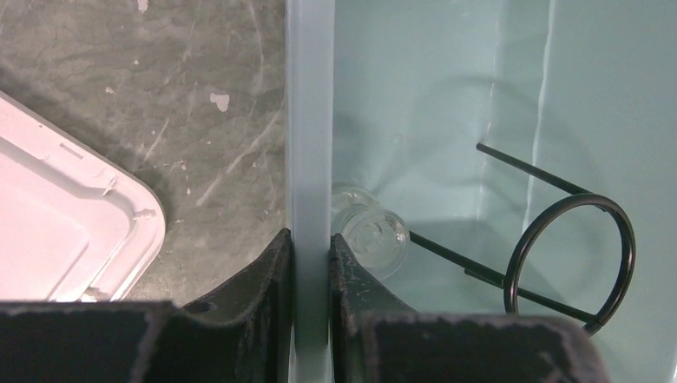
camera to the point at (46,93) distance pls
0.206 metres

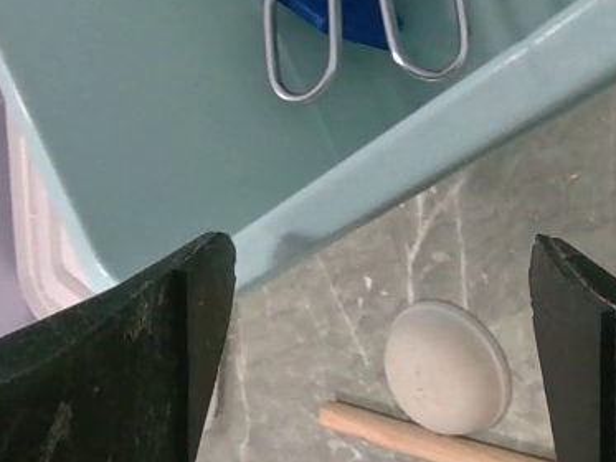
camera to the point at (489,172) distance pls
0.284 metres

